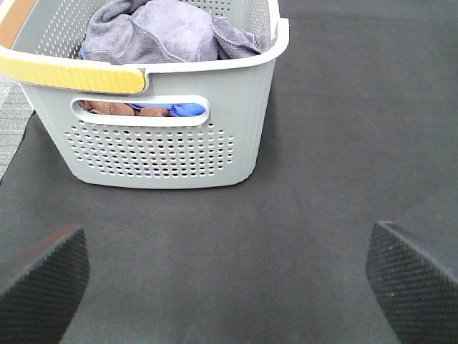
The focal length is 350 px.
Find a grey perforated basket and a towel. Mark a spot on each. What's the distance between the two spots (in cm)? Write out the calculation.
Grey perforated basket: pixel (158, 143), depth ≈ 35.3 cm
Towel: pixel (165, 32), depth ≈ 50.2 cm
Difference in the image plane ≈ 16.3 cm
Depth difference = 50.2 - 35.3 = 14.9 cm
Distance = √(difference in the image plane² + depth difference²) = √(16.3² + 14.9²) = 22.1 cm
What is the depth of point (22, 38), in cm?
34.3
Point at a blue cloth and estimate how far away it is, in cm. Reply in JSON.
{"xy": [187, 110], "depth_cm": 42.6}
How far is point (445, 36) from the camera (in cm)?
66.9
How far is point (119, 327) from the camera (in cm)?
33.3
